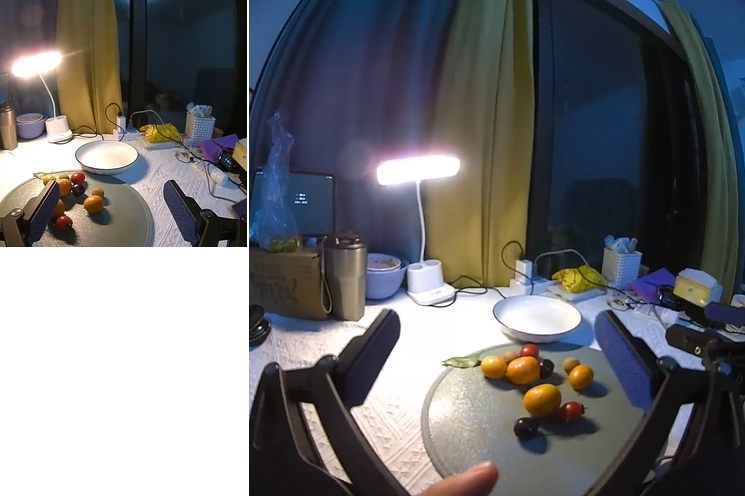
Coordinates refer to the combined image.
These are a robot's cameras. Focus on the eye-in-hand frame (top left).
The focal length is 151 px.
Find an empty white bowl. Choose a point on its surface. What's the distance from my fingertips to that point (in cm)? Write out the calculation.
Where the fingertips would meet: at (113, 181), depth ≈ 12.9 cm
Empty white bowl: at (106, 156), depth ≈ 45.3 cm
Forward = object depth − fingertip depth = 45.3 − 12.9 = 32.4 cm
Right of the fingertips ≈ -1.8 cm
Down from the fingertips ≈ 1.3 cm
Total distance = √(forward² + right² + down²) = √(32.4² + (-1.8)² + 1.3²) = 32.5 cm
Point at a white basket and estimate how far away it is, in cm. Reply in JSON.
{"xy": [199, 125], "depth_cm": 47.8}
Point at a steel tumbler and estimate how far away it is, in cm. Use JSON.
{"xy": [6, 126], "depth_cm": 42.1}
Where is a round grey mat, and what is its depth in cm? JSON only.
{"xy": [103, 244], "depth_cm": 19.6}
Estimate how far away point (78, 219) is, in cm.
24.2
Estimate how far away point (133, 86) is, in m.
0.602
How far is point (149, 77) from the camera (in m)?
0.600
